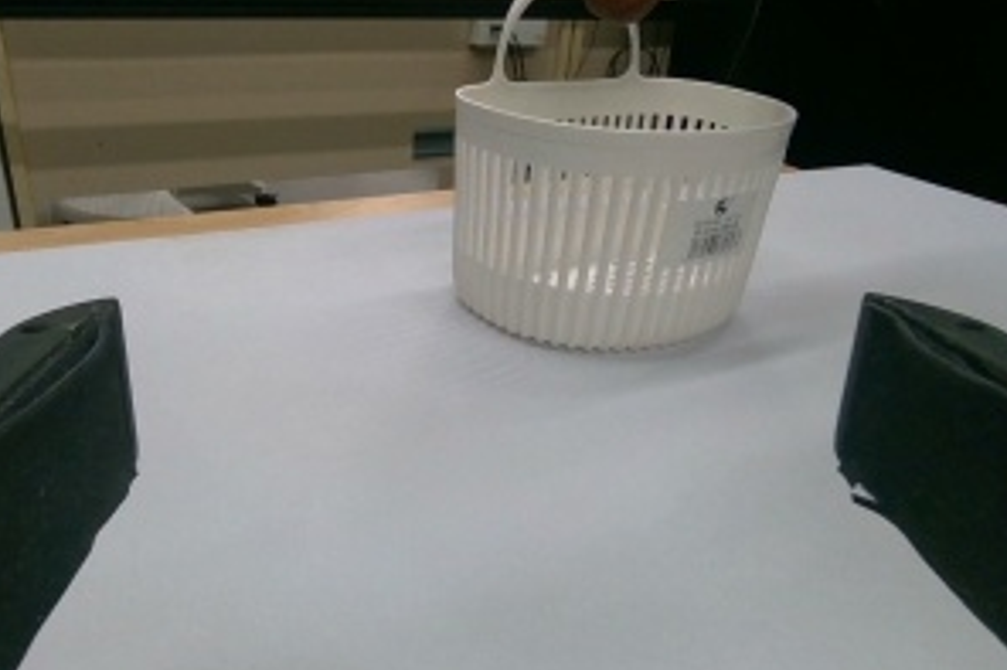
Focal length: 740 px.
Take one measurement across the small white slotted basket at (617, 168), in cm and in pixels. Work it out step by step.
Physical span ≈ 15.4 cm
Opposite edges: (456, 95), (746, 273)
Span in the image = √((746 − 456)² + (273 − 95)²) = 340 px
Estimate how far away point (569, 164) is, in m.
0.29
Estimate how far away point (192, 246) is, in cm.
42.9
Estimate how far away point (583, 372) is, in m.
0.32
